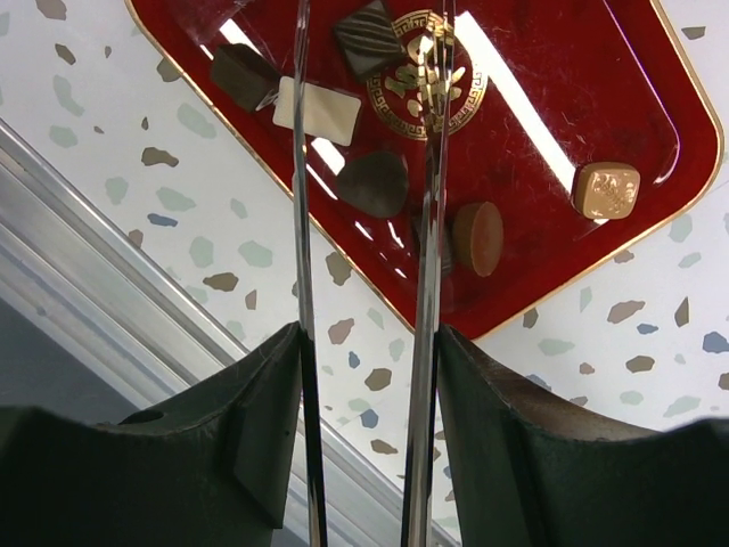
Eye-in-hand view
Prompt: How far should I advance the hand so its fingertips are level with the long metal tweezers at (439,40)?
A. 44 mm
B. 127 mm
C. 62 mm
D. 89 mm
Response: B.

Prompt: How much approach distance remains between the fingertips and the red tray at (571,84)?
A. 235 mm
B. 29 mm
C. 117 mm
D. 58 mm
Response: C.

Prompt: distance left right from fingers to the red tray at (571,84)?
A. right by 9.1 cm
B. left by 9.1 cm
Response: A.

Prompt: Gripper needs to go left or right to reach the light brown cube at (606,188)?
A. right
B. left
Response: A.

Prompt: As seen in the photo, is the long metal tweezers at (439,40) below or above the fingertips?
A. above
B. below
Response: A.

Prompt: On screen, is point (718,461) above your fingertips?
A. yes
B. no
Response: B.

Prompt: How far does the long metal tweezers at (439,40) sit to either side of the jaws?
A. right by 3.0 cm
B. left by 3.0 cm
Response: A.

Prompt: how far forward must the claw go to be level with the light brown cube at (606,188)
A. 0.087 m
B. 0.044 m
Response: A.

